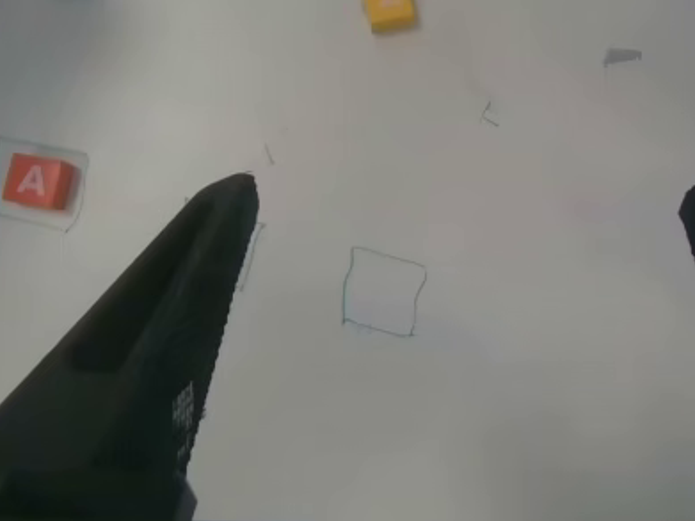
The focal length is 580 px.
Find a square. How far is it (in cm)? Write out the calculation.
Location: (386, 278)
Opposite edges: (374, 329), (390, 256)
Size in the image = √((390 - 374)² + (329 - 256)²) = 75 px
Physical size ≈ 4.8 cm
Depth = focal length · physical size / size in the image = 580 · 4.8 / 75 = 37.1 cm
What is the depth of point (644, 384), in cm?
37.9
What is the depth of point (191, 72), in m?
0.38
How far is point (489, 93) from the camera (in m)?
0.39
